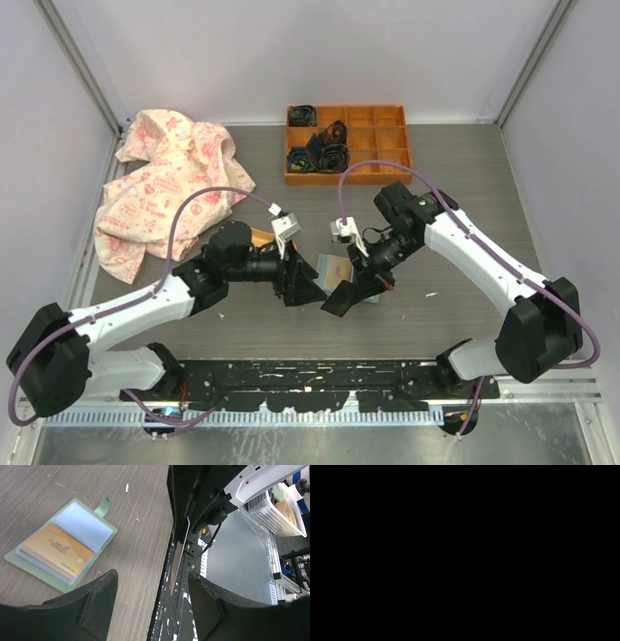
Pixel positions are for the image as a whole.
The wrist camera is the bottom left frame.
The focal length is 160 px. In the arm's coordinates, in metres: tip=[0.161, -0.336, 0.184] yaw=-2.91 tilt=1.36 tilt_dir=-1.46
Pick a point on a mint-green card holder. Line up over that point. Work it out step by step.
Mint-green card holder: pixel (58, 551)
Going straight down, the gripper lands at: (106, 600)
Gap right in the picture: about -0.091 m
Gap up in the picture: about 0.064 m
Picture right, in the arm's axes = (cos(yaw), sin(yaw)) = (cos(-2.91), sin(-2.91)) = (-0.973, -0.230)
Picture up, in the arm's axes = (-sin(yaw), cos(yaw)) = (0.230, -0.973)
Move = gap right * picture right + gap up * picture up = -0.091 * (-0.973, -0.230) + 0.064 * (0.230, -0.973) = (0.103, -0.041) m
Goal = tip + move = (0.161, -0.336) + (0.103, -0.041) = (0.264, -0.377) m
Length of the move = sqrt(0.103^2 + (-0.041)^2) = 0.111 m
Lined up to begin with (within 0.02 m)? 0.111 >= 0.02, so no
